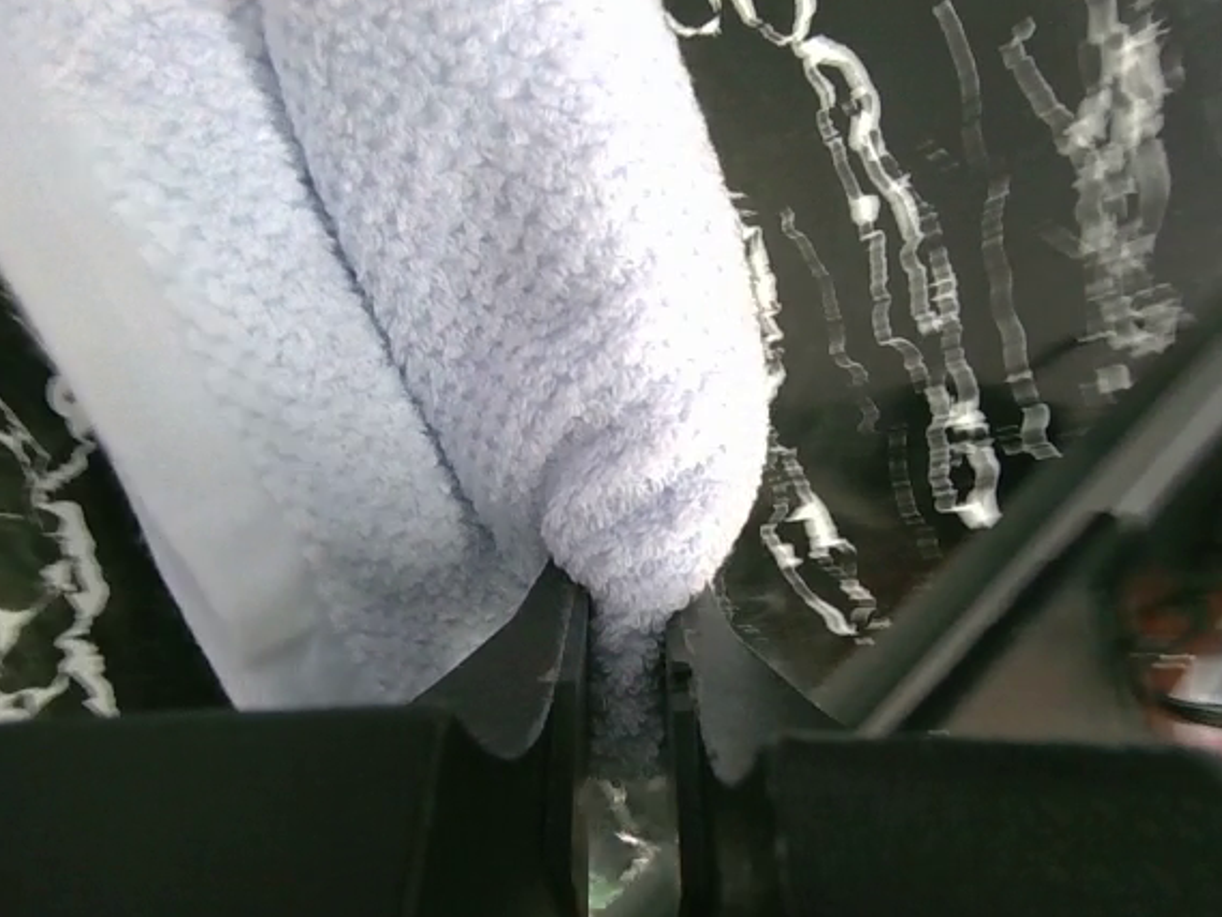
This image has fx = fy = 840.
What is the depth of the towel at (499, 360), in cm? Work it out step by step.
Physical size ≈ 9.2 cm
Edges: (56, 360), (761, 360)
Apparent size = 761 − 56 = 705 px
Distance from the camera = focal length × physical size / apparent size = 840 × 9.2 / 705 = 11.0 cm
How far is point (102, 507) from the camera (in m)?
0.123
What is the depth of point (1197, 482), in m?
0.308
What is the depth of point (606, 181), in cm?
10.9
